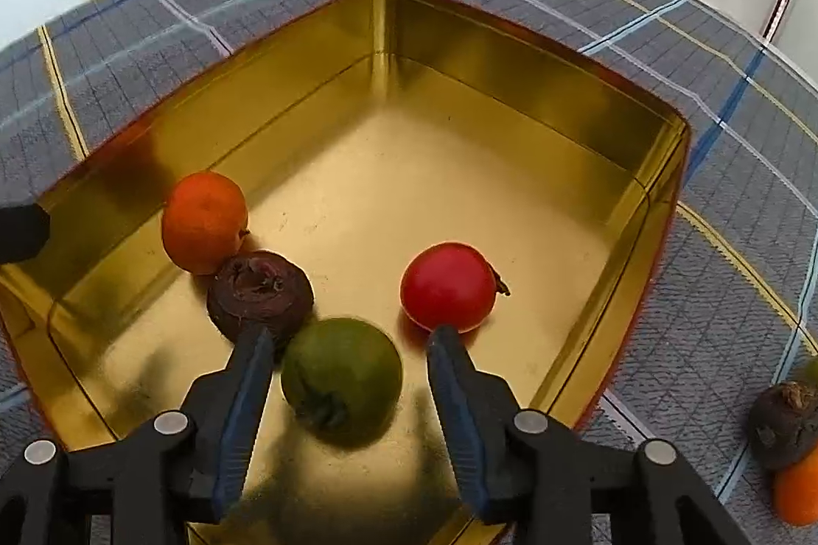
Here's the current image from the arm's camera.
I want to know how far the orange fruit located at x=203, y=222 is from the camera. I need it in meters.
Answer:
The depth is 0.149 m.
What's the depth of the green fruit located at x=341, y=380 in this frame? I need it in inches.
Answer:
Around 4.8 in.
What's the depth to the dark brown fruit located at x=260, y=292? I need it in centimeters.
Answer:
Somewhere near 14.5 cm.
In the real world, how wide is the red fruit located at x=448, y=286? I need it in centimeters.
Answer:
3.2 cm or so.
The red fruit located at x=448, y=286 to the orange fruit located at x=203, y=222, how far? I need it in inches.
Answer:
~3.3 in
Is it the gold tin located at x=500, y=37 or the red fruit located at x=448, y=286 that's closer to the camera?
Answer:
The red fruit is in front.
